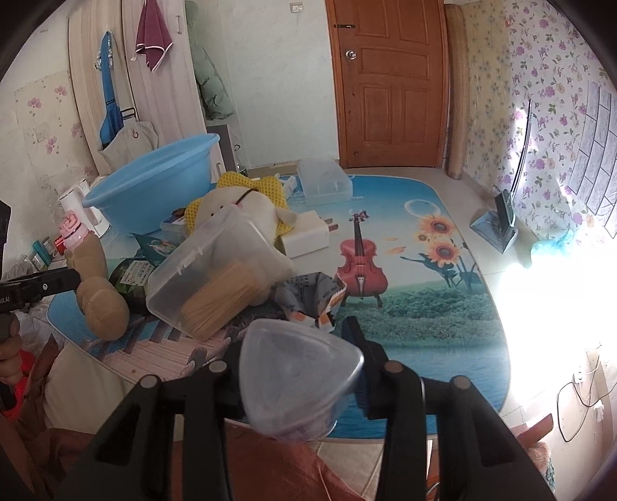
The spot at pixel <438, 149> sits 1529 millimeters from the camera.
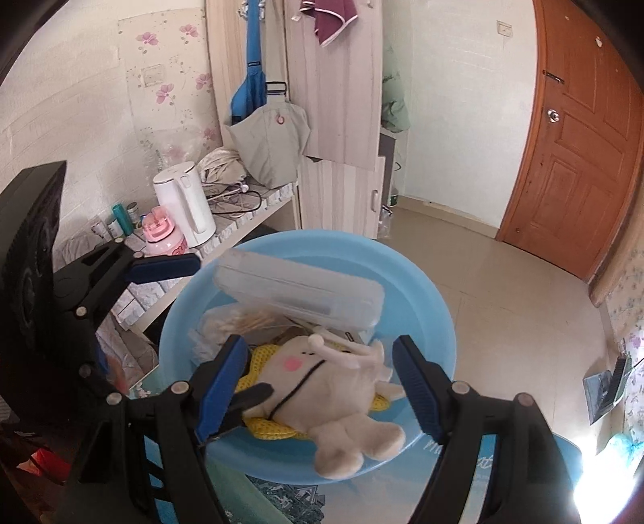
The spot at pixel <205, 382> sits 76 millimeters from the camera.
